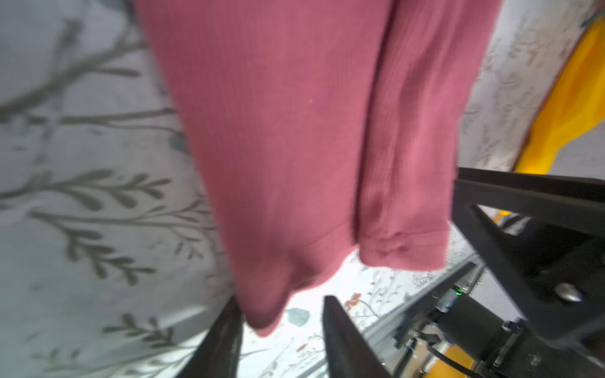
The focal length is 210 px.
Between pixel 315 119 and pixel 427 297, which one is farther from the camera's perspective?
pixel 427 297

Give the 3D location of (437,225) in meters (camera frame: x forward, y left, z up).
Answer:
(0.110, -0.078, -0.018)

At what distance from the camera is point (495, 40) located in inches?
5.02

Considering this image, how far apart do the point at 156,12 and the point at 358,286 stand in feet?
0.513

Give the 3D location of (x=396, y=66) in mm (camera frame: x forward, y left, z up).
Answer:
(72, -36, 38)

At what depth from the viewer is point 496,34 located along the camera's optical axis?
0.411 ft

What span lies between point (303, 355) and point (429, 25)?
17.0 centimetres

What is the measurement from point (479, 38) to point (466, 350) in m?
0.348

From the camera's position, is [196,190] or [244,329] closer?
[196,190]

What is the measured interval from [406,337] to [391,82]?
28.1 centimetres

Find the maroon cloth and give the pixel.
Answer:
(279, 130)

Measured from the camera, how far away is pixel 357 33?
0.062m

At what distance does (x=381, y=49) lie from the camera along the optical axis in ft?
0.229

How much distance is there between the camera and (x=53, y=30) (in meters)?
0.040

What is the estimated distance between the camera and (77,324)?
60 mm

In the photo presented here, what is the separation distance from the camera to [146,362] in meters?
0.076

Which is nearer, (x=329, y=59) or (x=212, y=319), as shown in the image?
(x=329, y=59)

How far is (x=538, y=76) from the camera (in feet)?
0.607
